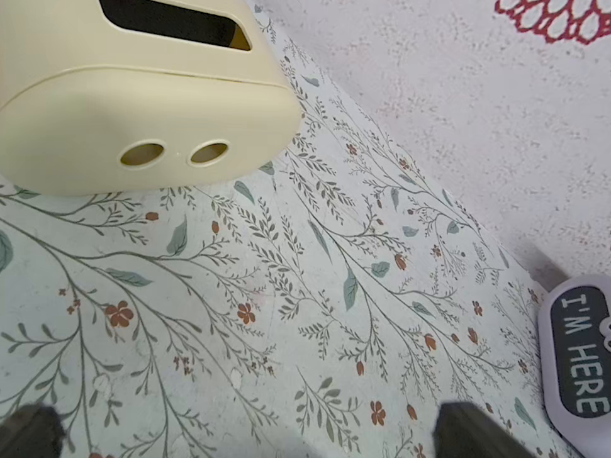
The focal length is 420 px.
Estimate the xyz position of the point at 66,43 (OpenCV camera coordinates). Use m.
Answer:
(-0.109, -0.079, 0.175)

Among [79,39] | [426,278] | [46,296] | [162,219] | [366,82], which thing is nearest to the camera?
[79,39]

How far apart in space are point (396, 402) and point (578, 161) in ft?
1.24

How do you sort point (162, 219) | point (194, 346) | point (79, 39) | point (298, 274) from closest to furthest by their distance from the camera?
point (79, 39) < point (194, 346) < point (162, 219) < point (298, 274)

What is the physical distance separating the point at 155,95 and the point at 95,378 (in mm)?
141

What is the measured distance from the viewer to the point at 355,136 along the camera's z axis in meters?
0.49

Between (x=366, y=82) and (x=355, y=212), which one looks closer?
(x=355, y=212)

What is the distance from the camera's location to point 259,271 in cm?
31.6

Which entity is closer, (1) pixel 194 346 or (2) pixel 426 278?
(1) pixel 194 346

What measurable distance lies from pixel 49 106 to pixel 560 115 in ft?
1.75

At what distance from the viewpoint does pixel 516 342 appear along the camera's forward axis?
19.94 inches

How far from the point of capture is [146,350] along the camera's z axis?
0.789 ft

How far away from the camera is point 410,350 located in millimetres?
386

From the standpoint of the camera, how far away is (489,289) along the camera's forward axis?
52.2 centimetres

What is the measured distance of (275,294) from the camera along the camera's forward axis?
0.32 metres

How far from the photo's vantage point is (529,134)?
20.97 inches

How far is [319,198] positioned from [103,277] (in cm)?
21.0

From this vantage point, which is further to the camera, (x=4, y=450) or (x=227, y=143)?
(x=227, y=143)

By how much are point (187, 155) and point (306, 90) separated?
0.24 meters

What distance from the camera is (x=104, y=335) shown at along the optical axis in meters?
0.23

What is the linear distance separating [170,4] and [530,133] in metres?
0.46

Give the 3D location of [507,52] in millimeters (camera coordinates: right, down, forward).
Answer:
(221, -185, 481)

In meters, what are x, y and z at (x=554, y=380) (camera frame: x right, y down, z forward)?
(0.253, 0.144, 0.485)
